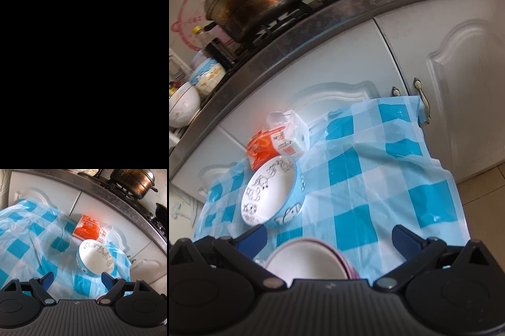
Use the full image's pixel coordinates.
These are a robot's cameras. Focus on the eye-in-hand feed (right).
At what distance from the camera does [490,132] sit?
433 mm

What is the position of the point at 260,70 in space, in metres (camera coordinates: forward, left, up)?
(0.275, 0.127, 0.167)

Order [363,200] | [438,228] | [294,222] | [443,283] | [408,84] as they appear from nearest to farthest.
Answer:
[443,283]
[438,228]
[363,200]
[294,222]
[408,84]

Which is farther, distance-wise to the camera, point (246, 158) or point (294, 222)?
point (246, 158)

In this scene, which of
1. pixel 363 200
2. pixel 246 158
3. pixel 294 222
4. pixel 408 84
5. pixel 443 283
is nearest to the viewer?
pixel 443 283

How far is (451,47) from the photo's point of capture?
0.877ft

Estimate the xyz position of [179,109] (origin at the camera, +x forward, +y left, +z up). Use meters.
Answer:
(0.319, 0.364, 0.143)

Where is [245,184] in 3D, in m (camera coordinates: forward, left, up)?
(0.418, 0.218, -0.038)

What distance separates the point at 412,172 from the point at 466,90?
0.970ft

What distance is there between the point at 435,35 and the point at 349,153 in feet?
0.911

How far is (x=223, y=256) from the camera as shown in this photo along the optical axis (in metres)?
0.064

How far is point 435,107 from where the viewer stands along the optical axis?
1.240 ft

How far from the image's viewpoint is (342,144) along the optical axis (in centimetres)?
31.8

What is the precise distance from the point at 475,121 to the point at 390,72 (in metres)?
0.288

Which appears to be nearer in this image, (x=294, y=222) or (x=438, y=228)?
(x=438, y=228)

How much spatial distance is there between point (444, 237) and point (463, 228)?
0.031 meters

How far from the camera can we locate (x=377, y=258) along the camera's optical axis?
0.618ft

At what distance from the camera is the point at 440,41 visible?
0.261m

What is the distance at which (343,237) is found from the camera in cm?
22.5

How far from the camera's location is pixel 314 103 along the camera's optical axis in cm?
36.3

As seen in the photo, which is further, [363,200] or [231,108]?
[231,108]

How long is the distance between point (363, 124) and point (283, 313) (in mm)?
317

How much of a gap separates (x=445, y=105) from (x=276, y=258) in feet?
1.442
